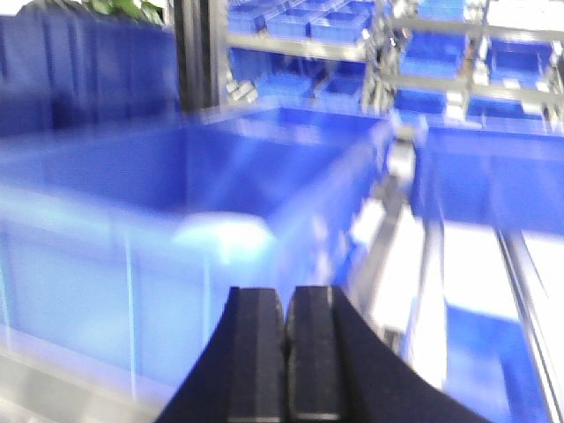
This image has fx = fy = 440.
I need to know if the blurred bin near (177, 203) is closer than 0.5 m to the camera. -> no
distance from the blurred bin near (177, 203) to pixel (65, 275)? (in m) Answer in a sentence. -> Going straight from the blurred bin near (177, 203) to pixel (65, 275) covers 0.421 m.
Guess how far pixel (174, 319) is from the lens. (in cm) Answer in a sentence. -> Pixel (174, 319) lies at roughly 32.5 cm from the camera.
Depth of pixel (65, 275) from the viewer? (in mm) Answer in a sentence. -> Along the camera's viewing axis, pixel (65, 275) is 341 mm out.
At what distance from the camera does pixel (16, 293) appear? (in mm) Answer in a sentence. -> From where the picture was taken, pixel (16, 293) is about 381 mm away.
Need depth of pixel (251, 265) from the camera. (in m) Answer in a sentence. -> The camera is separated from pixel (251, 265) by 0.281 m.
